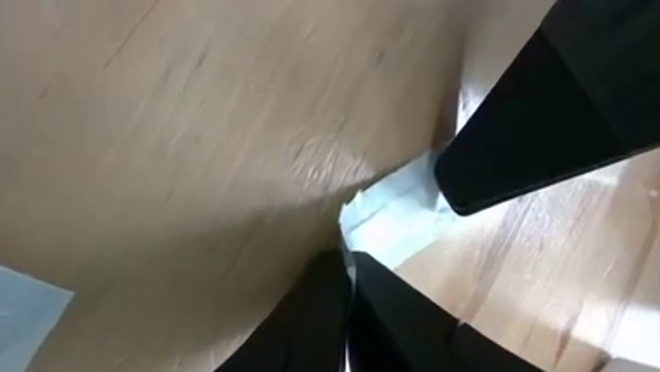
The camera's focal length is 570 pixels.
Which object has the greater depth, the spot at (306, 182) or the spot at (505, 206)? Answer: The spot at (505, 206).
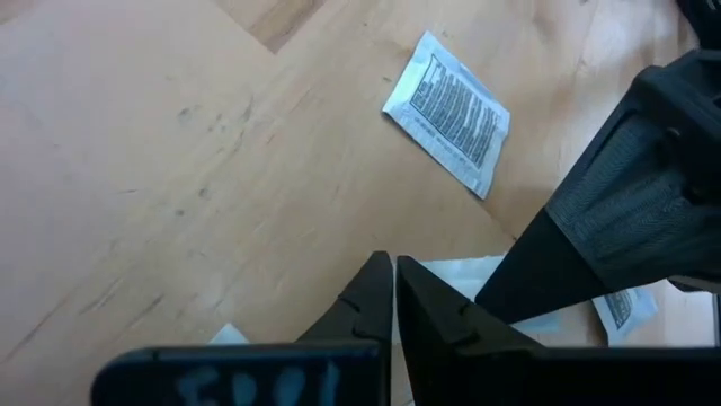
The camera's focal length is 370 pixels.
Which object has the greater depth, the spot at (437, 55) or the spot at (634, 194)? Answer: The spot at (437, 55).
